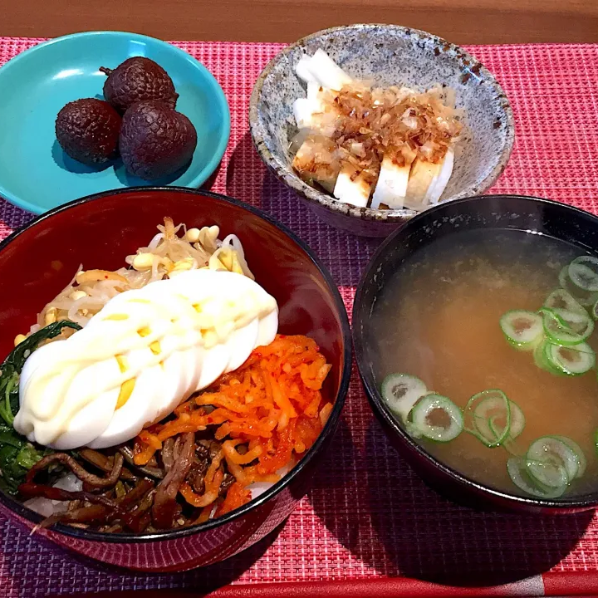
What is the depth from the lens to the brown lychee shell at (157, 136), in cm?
32.5
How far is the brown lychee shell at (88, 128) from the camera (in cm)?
33.3
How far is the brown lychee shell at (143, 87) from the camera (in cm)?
34.2
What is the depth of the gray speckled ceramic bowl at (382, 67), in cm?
33.2
